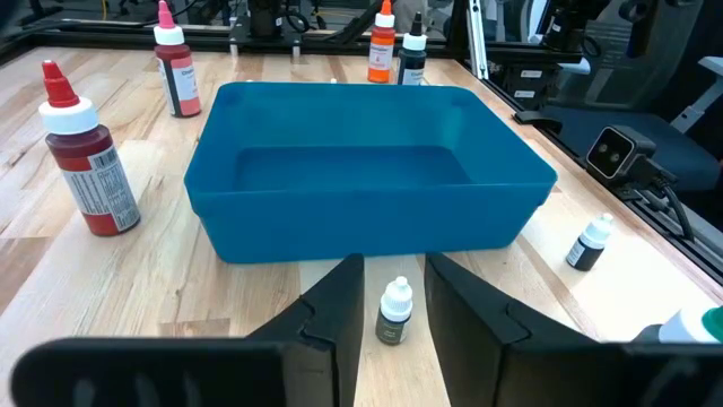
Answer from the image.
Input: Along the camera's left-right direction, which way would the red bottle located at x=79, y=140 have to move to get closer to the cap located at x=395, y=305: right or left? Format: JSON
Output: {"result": "right"}
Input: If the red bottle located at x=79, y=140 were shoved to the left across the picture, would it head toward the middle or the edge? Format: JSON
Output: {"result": "the edge"}
